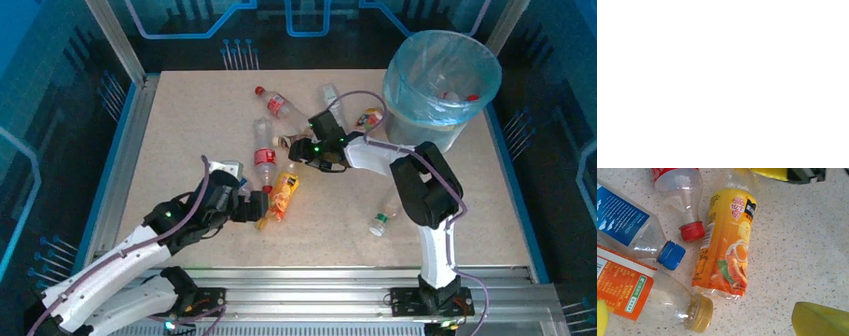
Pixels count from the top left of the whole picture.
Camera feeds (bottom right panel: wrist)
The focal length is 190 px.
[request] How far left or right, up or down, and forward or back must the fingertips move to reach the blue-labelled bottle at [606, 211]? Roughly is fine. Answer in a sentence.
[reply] Expressed in the hand's own frame, the displacement to the blue-labelled bottle at [606, 211] is 10 centimeters left, 1 centimeter up and 11 centimeters forward.
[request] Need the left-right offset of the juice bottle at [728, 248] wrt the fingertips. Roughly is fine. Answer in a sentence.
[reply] The side offset from the fingertips to the juice bottle at [728, 248] works out to 3 centimeters right.
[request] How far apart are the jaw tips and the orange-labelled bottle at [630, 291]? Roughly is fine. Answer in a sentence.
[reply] The Euclidean distance from the gripper fingertips to the orange-labelled bottle at [630, 291] is 10 centimeters.
